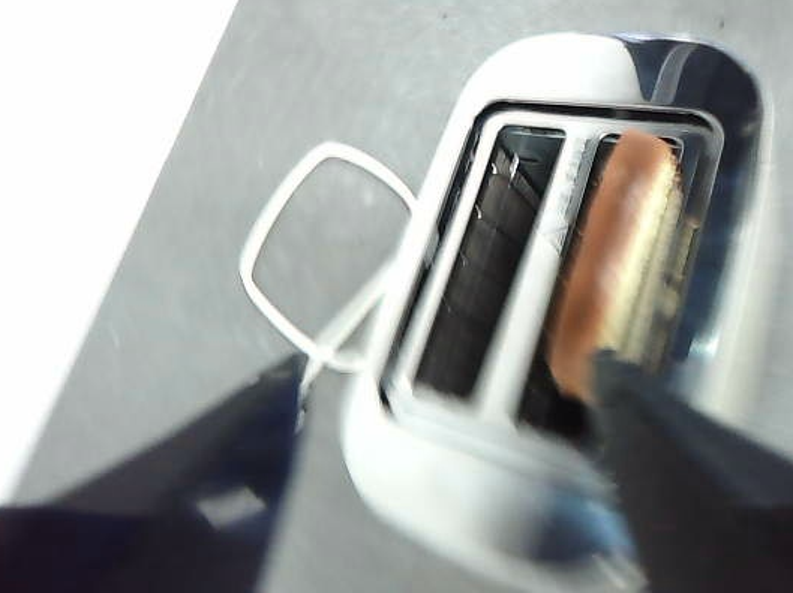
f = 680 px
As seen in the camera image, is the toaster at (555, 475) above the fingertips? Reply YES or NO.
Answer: NO.
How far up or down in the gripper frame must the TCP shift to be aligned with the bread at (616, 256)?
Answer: The TCP, moving up or down in the tool frame to center on the bread at (616, 256), needs to go 2.3 centimeters down.
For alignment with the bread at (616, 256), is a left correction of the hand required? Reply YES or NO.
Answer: NO
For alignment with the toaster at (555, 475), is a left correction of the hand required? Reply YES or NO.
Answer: NO
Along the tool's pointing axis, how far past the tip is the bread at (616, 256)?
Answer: The remaining forward travel before the fingers are even with the bread at (616, 256) is 11.4 centimeters.
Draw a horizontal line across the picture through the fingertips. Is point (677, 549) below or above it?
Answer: Point (677, 549) appears below the fingertips in the picture.
